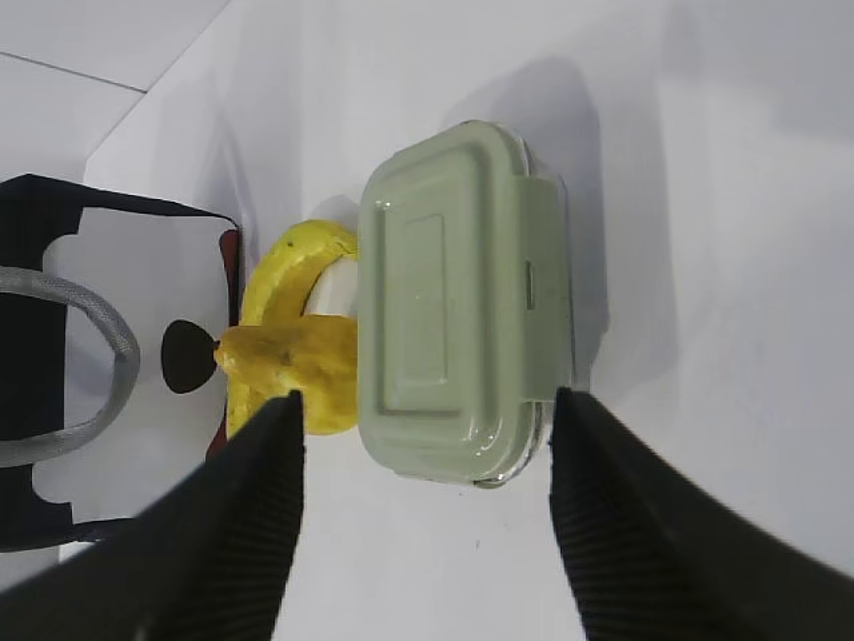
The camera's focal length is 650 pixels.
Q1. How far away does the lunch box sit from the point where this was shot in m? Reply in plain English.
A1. Roughly 0.251 metres from the viewpoint.

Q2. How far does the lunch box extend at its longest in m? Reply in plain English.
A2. 0.140 metres end to end.

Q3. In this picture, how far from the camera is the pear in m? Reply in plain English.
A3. That's 0.338 metres.

